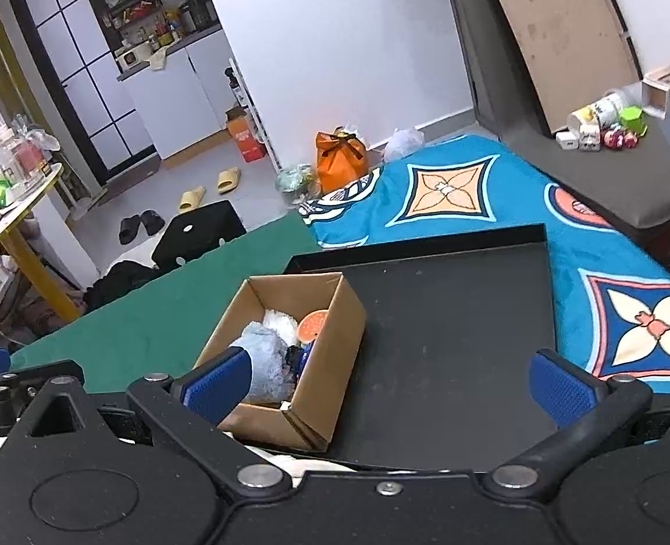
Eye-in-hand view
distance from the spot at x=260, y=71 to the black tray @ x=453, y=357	1433 millimetres
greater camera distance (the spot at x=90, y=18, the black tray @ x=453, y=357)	the spot at x=90, y=18
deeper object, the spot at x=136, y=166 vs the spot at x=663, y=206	the spot at x=136, y=166
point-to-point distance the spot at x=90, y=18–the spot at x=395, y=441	3474 millimetres
